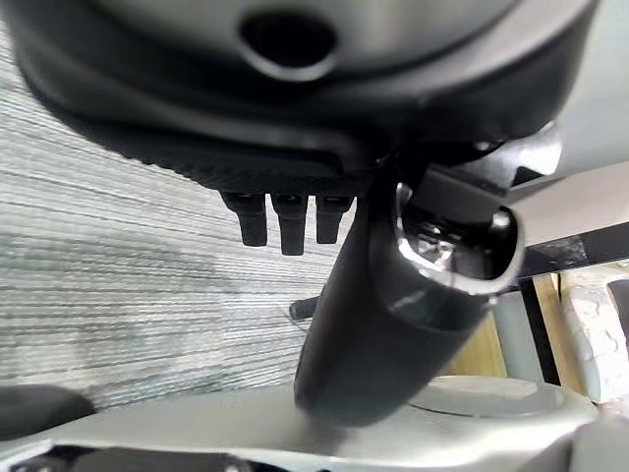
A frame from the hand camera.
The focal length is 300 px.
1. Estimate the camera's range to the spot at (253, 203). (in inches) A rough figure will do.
5in, roughly.
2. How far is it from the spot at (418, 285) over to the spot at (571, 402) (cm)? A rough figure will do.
roughly 15cm
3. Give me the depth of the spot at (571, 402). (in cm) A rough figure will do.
Around 15cm.
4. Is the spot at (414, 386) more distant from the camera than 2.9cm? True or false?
true
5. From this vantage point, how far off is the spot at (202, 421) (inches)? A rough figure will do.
Looks like 5in.
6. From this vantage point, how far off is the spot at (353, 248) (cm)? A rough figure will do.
The camera is 6cm from the spot at (353, 248).
